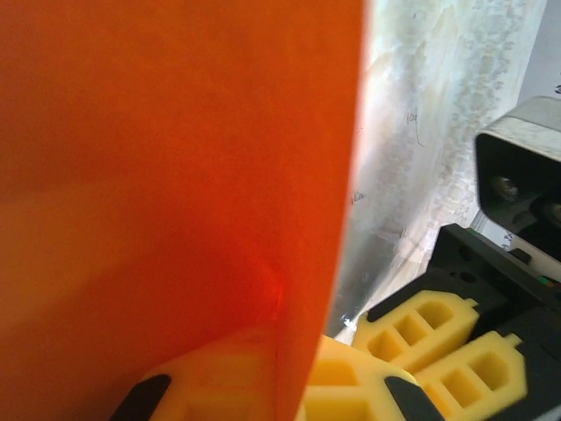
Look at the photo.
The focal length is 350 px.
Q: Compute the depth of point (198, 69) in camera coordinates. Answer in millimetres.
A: approx. 66 millimetres
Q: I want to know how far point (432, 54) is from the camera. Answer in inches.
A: approx. 6.1 inches
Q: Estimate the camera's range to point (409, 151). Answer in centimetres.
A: approx. 17.0 centimetres
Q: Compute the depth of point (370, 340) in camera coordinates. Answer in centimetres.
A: approx. 11.9 centimetres
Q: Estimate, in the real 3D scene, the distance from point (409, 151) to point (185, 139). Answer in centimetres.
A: approx. 13.3 centimetres
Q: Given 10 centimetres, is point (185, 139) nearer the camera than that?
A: yes
